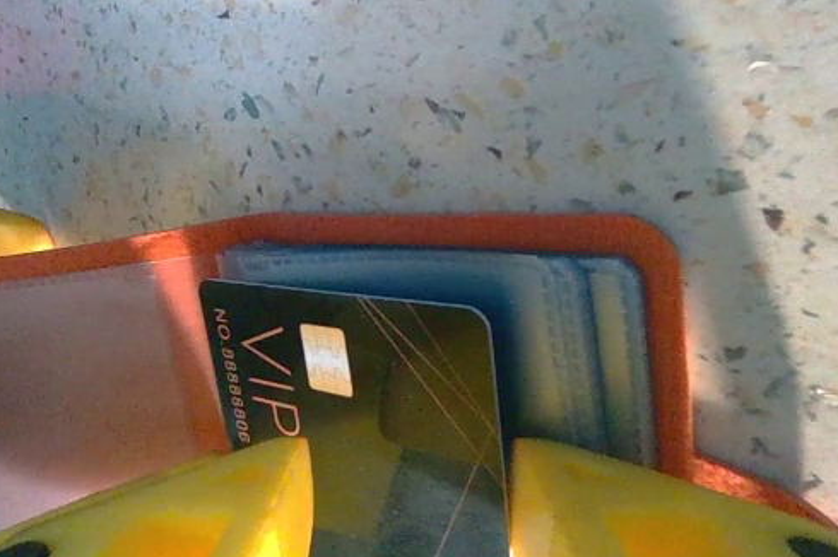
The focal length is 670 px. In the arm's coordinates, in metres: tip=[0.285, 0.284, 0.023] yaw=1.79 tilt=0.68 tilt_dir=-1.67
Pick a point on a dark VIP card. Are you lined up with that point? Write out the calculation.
Dark VIP card: at (383, 380)
Going straight down, the gripper lands at: (420, 466)
Error right in the picture ≈ -0.006 m
Error up in the picture ≈ 0.012 m
Picture right, in the arm's axes = (cos(yaw), sin(yaw)) = (cos(1.79), sin(1.79)) = (-0.217, 0.976)
Picture up, in the arm's axes = (-sin(yaw), cos(yaw)) = (-0.976, -0.217)
Move = error right × picture right + error up × picture up = -0.006 × (-0.217, 0.976) + 0.012 × (-0.976, -0.217) = (-0.010, -0.008) m
Target = tip + move = (0.285, 0.284) + (-0.010, -0.008) = (0.275, 0.276) m
Length of the move = √((-0.010)² + (-0.008)²) = 0.013 m
Lined up (within 0.02 m)? 0.013 < 0.02, so yes
